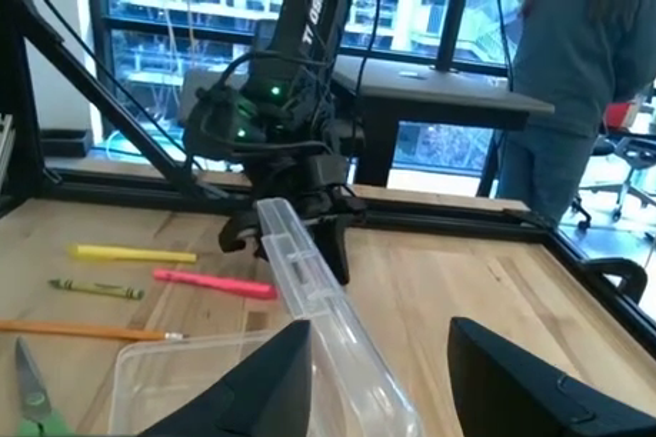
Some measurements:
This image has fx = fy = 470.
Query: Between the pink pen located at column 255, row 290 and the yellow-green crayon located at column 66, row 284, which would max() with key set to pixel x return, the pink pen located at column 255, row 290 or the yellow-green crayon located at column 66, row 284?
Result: the pink pen
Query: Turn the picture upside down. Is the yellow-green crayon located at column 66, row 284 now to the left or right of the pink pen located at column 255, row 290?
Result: right
